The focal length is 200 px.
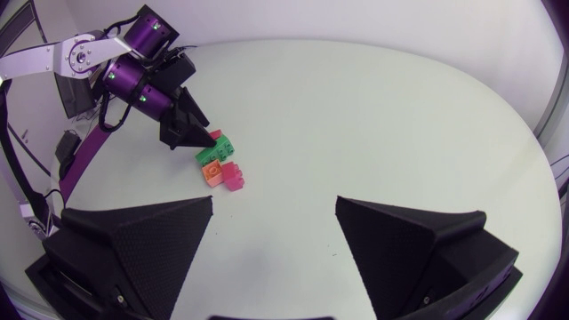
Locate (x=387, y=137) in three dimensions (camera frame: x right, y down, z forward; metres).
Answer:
(0.186, -0.021, 0.306)

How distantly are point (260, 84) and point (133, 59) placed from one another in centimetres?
32.3

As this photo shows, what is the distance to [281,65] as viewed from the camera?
0.523 meters

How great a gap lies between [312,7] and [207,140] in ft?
1.802

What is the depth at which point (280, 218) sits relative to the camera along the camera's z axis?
0.852ft

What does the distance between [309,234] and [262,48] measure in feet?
2.004

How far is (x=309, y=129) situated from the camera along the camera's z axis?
350mm

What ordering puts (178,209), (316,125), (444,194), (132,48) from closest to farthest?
(178,209) < (132,48) < (444,194) < (316,125)

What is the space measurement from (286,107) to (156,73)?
256mm

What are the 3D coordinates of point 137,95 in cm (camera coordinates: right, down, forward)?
(-18.0, -7.0, 20.9)

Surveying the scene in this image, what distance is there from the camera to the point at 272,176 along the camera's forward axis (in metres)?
0.304

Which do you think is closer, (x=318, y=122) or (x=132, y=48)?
(x=132, y=48)

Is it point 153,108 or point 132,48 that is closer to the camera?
point 132,48

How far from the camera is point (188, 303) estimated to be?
19.6 centimetres

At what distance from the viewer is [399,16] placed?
16.49 inches

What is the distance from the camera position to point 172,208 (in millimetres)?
67

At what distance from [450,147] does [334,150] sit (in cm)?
22.3

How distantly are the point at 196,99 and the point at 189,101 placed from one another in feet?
0.658

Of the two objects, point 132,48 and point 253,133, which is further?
point 253,133

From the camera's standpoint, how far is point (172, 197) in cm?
31.3

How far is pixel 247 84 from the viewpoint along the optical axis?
0.492 meters

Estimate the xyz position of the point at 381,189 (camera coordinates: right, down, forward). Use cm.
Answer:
(14.6, 5.6, 25.3)

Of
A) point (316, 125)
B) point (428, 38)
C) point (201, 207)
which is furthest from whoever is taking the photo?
point (428, 38)
